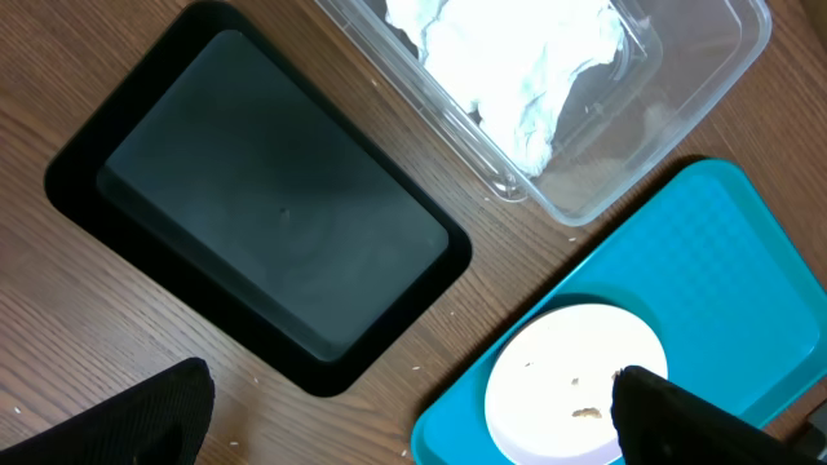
<question>If I poke the teal tray @ (699,265) on its left side, will it slide toward the centre of the photo?</question>
<answer>no</answer>
<question>After spinning the image a half circle, would the teal tray @ (699,265) lie left or right of centre?</question>
<answer>left</answer>
